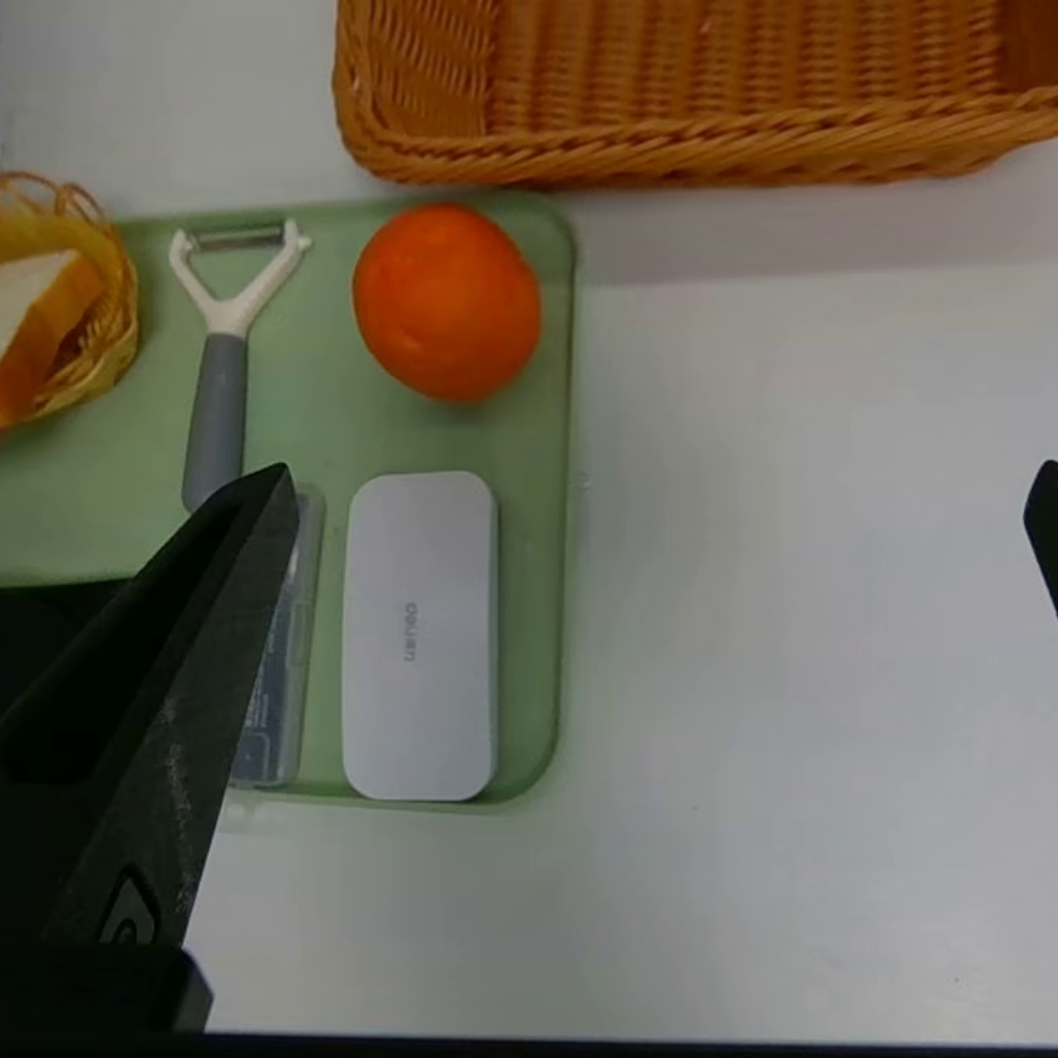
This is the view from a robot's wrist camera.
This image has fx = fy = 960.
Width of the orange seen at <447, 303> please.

0.075 m

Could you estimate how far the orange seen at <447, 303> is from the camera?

0.356 m

